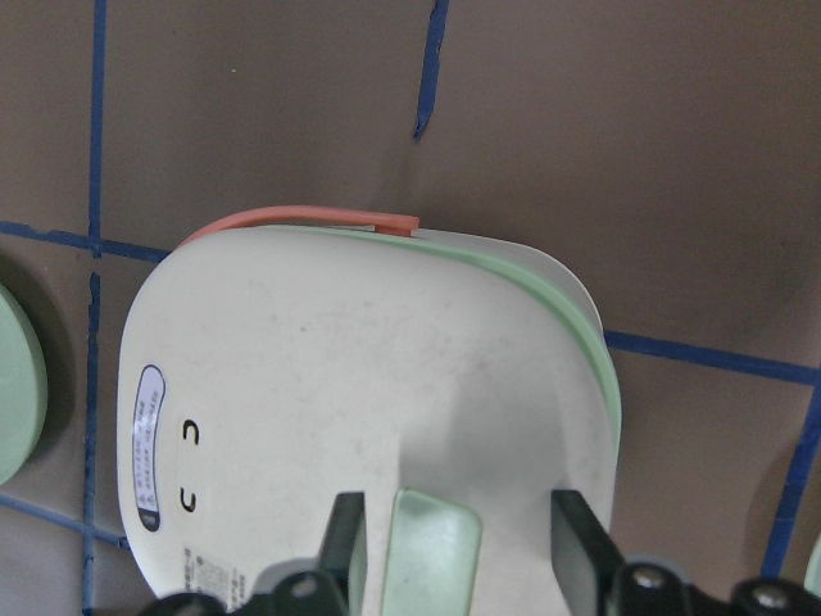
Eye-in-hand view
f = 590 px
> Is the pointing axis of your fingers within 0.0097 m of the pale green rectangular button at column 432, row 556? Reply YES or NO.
NO
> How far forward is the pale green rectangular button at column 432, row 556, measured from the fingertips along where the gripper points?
0.026 m
